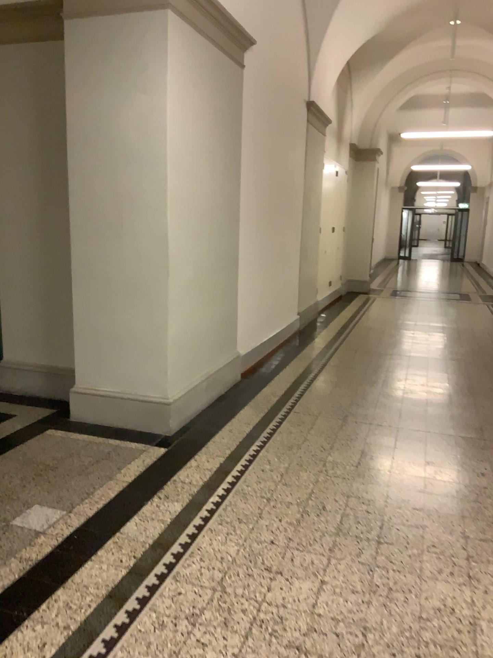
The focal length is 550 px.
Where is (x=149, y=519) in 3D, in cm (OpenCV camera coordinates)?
(-49, 100, 279)

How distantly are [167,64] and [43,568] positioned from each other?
2879 mm

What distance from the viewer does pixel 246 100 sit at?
4.64 meters

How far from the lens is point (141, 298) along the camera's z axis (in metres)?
3.77

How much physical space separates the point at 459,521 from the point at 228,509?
47.6 inches

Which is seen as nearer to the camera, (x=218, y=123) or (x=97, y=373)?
(x=97, y=373)

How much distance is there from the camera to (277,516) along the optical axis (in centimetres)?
287

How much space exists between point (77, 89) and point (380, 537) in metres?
3.29

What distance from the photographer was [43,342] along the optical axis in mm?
4617

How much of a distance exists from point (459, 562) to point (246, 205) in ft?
10.7

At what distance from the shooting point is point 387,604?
2223 millimetres

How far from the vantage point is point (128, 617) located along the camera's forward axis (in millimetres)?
2104

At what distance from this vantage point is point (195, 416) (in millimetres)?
4246

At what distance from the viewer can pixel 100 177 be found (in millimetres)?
3707

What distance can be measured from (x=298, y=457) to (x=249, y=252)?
205cm

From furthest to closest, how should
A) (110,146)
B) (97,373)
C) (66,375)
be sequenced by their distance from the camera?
1. (66,375)
2. (97,373)
3. (110,146)

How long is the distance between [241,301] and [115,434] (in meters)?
1.70

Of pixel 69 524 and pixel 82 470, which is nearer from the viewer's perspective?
pixel 69 524

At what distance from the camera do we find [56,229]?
4.39m

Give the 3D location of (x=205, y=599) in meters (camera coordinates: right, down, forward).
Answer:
(-0.16, 1.12, 2.22)

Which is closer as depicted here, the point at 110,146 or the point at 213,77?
the point at 110,146

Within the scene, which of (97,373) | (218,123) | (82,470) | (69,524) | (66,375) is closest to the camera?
(69,524)

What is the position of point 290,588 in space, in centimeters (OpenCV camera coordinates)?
(19, 111, 230)
